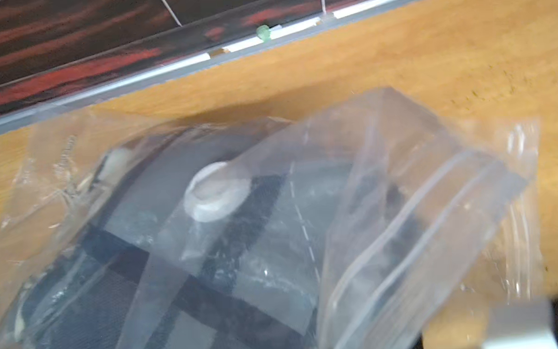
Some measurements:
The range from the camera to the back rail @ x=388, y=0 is 47.5 centimeters.
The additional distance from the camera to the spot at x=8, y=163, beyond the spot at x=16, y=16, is 8.1 centimeters.
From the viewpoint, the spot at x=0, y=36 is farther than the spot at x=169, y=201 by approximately 19.5 centimeters.
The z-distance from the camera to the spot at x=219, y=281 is 21.2 centimeters.
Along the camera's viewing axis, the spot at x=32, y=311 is 26.1 centimeters out.
